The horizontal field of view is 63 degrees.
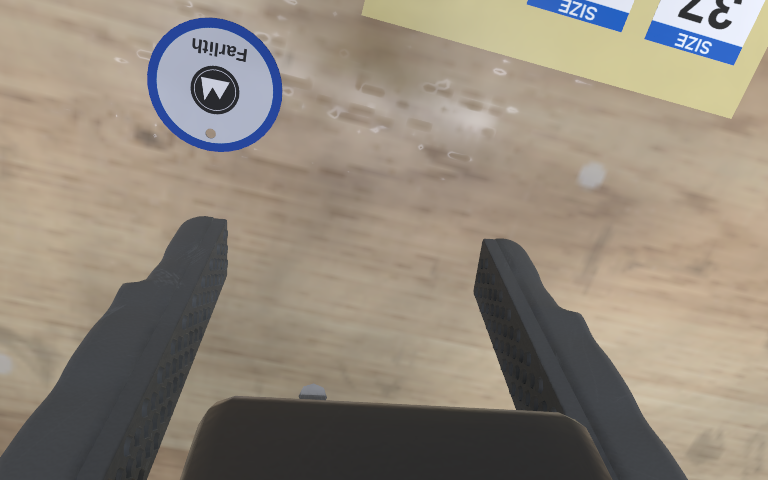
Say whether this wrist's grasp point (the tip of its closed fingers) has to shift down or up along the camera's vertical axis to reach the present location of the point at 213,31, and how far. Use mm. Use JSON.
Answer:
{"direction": "up", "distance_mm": 84}

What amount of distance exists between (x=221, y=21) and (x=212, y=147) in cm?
5.0

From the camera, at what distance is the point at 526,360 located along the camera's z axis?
12.2cm

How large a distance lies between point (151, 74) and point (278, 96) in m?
0.049

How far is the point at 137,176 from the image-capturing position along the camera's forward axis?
0.261 m

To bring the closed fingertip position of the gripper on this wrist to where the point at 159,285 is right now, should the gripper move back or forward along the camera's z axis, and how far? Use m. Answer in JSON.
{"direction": "back", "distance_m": 0.043}

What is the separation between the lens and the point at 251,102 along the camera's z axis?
25.0 centimetres

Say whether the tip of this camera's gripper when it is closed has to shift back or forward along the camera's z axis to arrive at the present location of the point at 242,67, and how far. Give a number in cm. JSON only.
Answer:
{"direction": "forward", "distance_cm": 7.5}

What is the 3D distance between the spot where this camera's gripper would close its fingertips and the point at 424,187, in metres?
0.107

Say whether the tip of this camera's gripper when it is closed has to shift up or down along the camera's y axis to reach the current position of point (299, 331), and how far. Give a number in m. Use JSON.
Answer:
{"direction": "down", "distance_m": 0.039}

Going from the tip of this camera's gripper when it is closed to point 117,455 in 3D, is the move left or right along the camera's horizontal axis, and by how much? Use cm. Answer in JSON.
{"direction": "left", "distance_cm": 2.9}

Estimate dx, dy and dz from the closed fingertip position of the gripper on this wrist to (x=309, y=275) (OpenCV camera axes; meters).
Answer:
(-0.026, 0.012, 0.116)

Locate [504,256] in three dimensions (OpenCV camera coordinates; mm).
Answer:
(30, 4, 157)

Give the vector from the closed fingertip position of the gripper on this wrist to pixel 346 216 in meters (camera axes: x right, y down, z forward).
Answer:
(-0.008, -0.015, 0.105)

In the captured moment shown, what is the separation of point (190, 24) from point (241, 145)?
50mm

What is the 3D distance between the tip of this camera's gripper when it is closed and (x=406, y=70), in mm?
108

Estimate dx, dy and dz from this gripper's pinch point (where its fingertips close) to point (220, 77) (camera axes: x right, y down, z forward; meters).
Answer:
(-0.056, -0.068, 0.077)

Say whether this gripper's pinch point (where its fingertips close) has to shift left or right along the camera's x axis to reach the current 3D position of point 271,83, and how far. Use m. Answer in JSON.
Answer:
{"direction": "left", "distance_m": 0.037}

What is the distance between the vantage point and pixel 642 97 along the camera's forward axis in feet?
0.844

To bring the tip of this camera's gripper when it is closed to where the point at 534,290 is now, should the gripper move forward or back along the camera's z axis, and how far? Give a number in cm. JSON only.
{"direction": "back", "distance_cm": 2.8}
